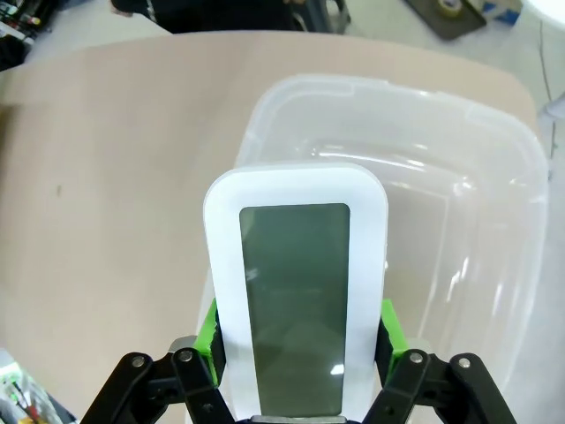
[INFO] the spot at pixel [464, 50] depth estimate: 1.067 m.
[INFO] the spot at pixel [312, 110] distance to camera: 0.239 m.
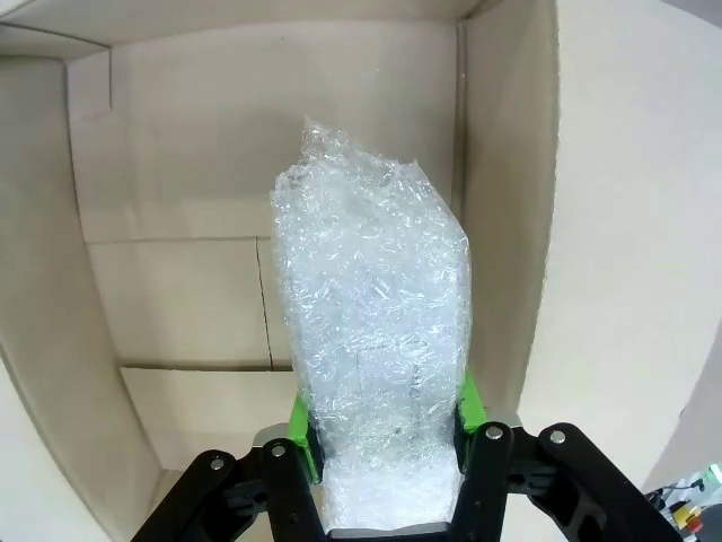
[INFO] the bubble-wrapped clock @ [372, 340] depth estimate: 0.116 m.
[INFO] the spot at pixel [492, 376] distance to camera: 0.192 m.
